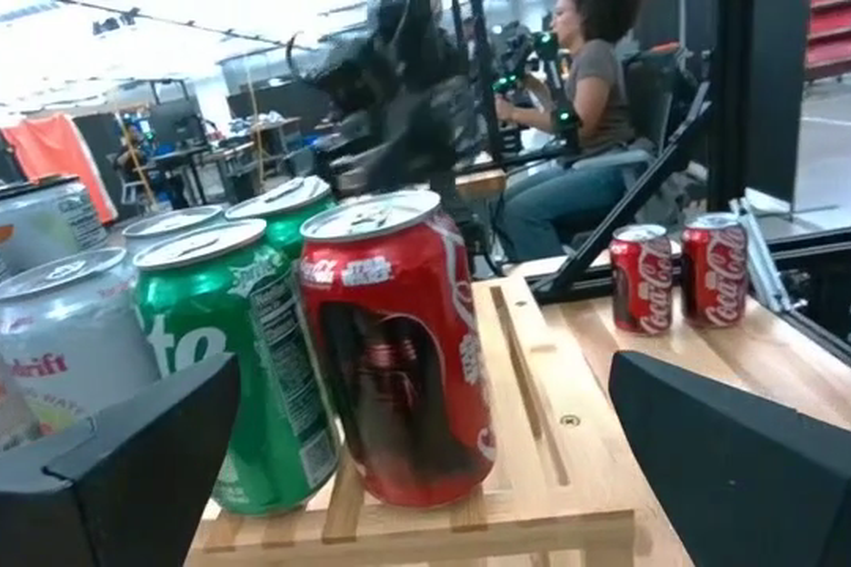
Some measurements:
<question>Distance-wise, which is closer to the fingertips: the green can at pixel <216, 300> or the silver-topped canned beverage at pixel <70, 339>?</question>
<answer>the green can</answer>
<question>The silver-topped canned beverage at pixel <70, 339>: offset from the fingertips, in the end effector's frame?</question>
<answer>13.1 cm left, 3.0 cm down, 8.0 cm forward</answer>
